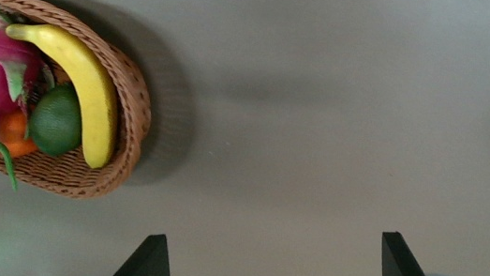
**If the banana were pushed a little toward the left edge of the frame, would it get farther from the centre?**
yes

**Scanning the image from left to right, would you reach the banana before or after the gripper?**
before

